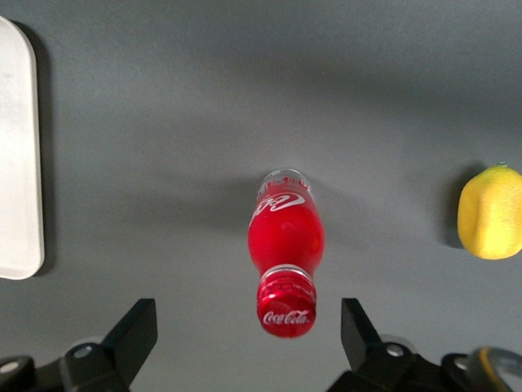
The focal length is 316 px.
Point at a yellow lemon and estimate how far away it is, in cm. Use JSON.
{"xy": [492, 212], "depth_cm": 26.3}
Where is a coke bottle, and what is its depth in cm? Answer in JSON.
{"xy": [286, 262], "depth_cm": 16.3}
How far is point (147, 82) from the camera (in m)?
0.288
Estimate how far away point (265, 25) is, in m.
0.270
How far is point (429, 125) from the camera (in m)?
0.287
